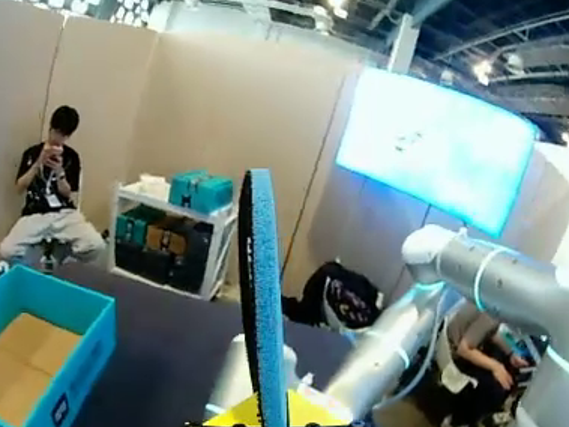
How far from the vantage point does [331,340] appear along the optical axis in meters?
0.92

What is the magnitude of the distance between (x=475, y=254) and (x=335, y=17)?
5580 mm

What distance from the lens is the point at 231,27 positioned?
16.570 feet

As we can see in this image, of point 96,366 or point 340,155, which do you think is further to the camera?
point 340,155

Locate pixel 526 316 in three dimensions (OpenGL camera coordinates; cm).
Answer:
(30.9, -11.3, -30.2)

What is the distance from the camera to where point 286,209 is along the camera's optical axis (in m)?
2.21

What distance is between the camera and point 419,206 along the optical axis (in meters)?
1.91

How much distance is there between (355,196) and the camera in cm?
207.8

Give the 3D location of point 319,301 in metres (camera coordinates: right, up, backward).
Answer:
(0.182, -0.455, -1.607)

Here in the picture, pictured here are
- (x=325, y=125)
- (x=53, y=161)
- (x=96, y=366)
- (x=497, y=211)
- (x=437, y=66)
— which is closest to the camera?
(x=96, y=366)

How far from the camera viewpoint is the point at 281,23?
16.547 ft

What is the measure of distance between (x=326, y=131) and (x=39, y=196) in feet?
6.30

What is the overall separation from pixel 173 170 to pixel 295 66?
1157mm

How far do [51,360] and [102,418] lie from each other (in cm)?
19.2

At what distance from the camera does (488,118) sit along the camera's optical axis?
1325 mm

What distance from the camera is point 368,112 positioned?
5.680ft

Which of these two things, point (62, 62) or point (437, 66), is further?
point (437, 66)

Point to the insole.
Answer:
[261, 310]
